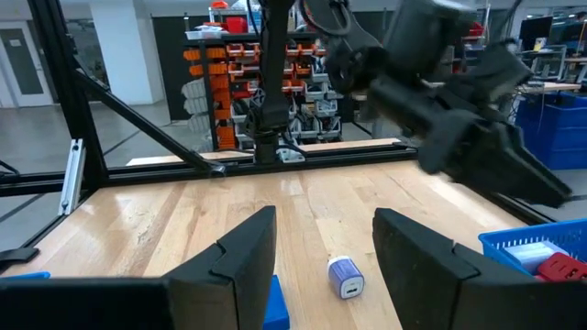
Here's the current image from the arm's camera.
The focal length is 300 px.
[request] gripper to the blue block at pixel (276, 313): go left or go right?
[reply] left
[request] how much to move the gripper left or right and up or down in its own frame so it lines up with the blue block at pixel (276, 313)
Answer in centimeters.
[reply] left: 2.9 centimeters, down: 17.8 centimeters
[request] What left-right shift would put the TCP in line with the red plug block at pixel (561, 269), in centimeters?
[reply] right: 23.6 centimeters
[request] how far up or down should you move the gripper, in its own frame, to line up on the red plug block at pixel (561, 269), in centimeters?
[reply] down: 12.9 centimeters
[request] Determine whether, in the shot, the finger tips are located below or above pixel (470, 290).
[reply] above
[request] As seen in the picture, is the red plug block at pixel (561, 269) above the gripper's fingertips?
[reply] no
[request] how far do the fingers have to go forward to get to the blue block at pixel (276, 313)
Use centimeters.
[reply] 12.2 centimeters
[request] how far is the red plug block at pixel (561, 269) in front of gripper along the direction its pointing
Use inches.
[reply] 4.9 inches
